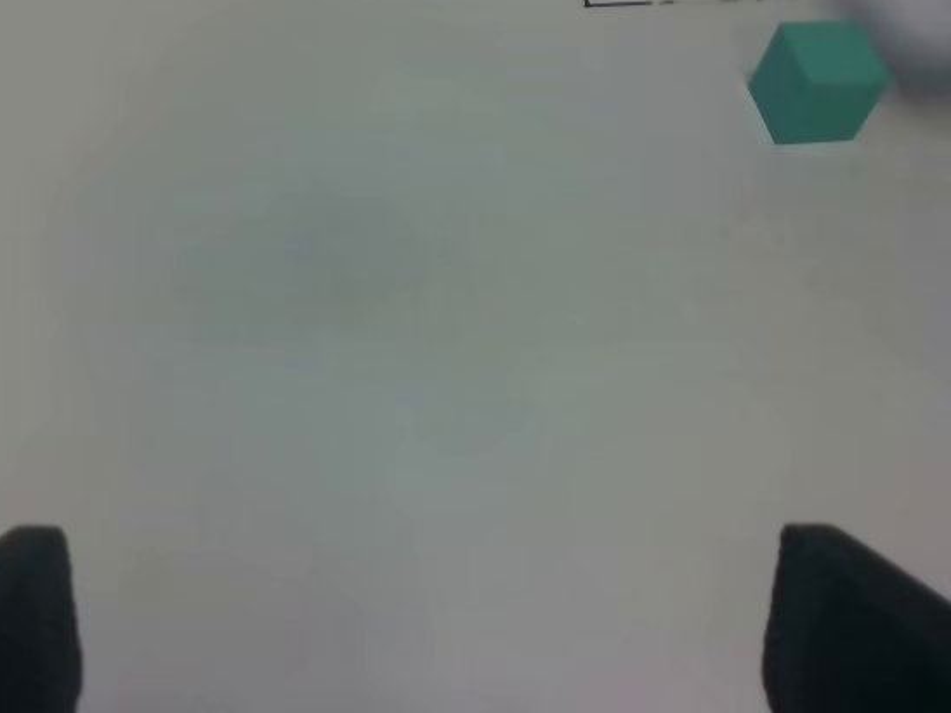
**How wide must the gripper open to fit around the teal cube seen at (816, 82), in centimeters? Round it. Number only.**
6

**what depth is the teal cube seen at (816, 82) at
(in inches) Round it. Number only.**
18

